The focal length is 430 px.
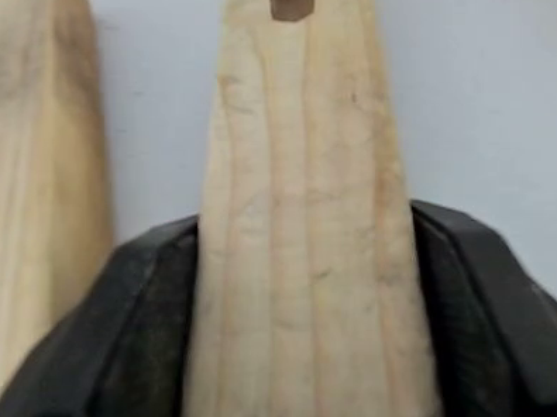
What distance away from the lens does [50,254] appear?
0.091 m

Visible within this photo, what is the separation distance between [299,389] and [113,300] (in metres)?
0.032

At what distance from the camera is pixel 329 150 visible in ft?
0.282

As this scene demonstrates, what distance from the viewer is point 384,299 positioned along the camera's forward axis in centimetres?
7.1

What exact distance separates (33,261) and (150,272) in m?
0.039

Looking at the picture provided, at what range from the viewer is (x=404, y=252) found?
2.97 inches

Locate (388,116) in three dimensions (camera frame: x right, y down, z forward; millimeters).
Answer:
(23, -19, 89)

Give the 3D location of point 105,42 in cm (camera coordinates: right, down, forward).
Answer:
(-5.8, -5.6, 14.4)

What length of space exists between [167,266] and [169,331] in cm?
1.1

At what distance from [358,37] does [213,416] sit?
0.084m

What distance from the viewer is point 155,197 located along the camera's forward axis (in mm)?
114

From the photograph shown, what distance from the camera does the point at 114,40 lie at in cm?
14.3

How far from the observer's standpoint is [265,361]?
0.070 meters

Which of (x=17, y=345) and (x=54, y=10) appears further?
(x=54, y=10)

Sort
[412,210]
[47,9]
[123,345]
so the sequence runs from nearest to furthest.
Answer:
[123,345] < [412,210] < [47,9]

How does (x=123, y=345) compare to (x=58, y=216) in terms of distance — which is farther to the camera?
(x=58, y=216)

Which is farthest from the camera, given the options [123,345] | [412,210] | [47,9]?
[47,9]

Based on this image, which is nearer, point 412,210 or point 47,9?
point 412,210

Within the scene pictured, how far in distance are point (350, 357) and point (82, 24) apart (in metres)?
0.134

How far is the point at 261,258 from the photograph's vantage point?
0.260 ft

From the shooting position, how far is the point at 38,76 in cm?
11.4

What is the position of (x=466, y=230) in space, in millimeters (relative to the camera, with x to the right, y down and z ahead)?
(30, 4, 68)

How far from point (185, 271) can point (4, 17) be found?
109 mm
